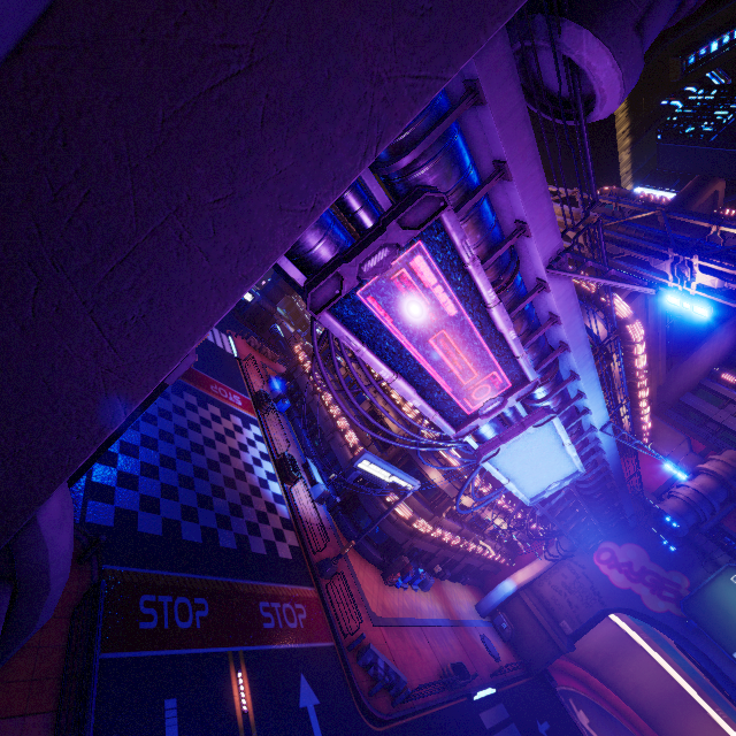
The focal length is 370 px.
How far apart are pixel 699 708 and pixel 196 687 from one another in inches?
2614

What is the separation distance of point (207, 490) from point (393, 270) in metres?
16.1

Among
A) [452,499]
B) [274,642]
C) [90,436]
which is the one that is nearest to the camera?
[90,436]

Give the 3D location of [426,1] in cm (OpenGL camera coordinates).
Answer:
(63, 398, -400)

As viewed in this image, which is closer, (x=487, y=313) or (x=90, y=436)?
(x=90, y=436)

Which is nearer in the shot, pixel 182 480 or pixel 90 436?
pixel 90 436

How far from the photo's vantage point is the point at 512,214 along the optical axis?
27.1 feet

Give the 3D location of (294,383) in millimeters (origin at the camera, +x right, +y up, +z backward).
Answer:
(-7280, -1548, -36688)

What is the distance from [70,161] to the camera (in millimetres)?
3451

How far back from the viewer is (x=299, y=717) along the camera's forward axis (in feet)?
42.5

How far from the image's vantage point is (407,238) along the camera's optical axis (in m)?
6.37

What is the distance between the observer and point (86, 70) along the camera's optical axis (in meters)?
3.19

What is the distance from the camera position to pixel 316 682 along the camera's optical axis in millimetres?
14594

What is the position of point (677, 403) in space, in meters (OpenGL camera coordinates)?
(37.40, -4.23, -44.41)

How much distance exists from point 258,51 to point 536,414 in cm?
1205

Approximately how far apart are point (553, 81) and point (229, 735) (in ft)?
61.6

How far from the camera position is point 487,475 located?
24.4 m

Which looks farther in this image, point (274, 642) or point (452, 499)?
point (452, 499)

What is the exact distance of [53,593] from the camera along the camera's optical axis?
6465 mm

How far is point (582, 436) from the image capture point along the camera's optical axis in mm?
16344

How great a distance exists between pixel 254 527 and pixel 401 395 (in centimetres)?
1389

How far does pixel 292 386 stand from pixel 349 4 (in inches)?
1345

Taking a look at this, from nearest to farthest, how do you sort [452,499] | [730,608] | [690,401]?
[452,499] < [730,608] < [690,401]
